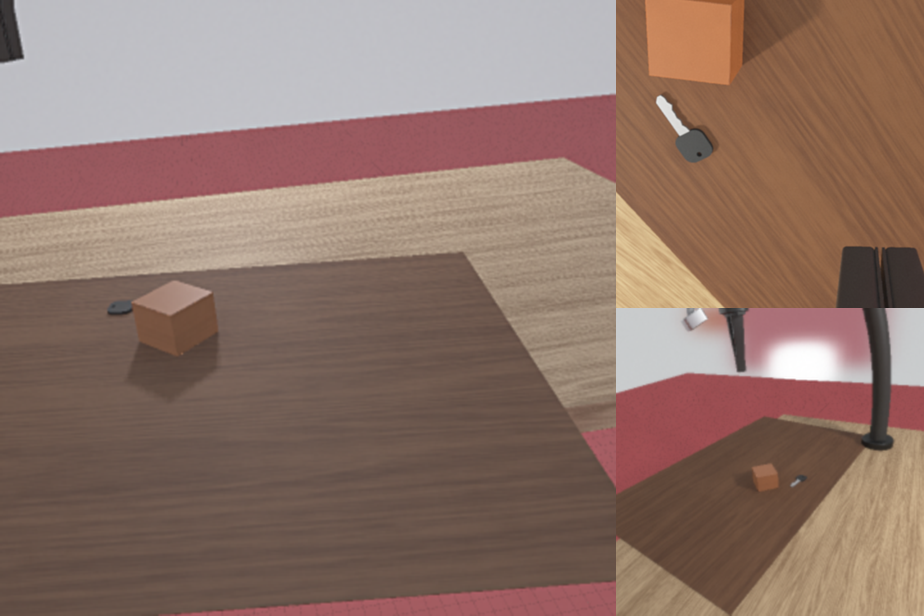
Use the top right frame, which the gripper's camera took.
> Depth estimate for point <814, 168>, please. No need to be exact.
Looks like 39 centimeters.
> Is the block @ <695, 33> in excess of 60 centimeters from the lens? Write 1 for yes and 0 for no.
0
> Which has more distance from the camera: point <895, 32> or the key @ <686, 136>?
Looks like the key @ <686, 136>.
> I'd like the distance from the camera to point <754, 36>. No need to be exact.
It's 35 centimeters away.
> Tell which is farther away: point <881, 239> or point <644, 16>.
Point <881, 239> is further away.
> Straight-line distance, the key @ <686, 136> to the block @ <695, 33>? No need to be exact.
~10 centimeters
